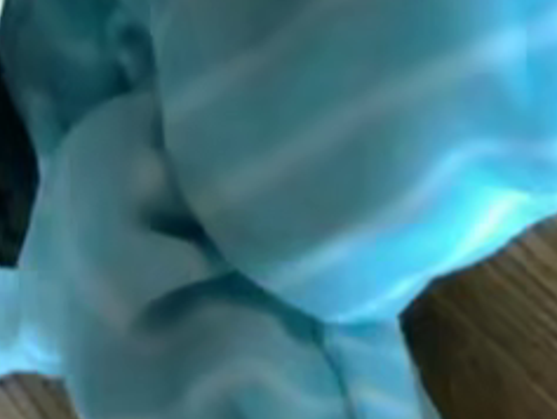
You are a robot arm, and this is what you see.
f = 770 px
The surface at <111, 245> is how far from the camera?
8.6 centimetres
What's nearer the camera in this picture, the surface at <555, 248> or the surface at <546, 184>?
The surface at <546, 184>
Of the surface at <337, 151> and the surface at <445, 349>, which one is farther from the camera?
The surface at <445, 349>
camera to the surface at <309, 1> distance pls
7.2 centimetres
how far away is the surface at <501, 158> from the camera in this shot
7.0 centimetres
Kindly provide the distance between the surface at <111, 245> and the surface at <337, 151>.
2.8 centimetres
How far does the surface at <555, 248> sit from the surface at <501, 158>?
4.5 centimetres
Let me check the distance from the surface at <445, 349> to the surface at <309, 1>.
6.1 centimetres
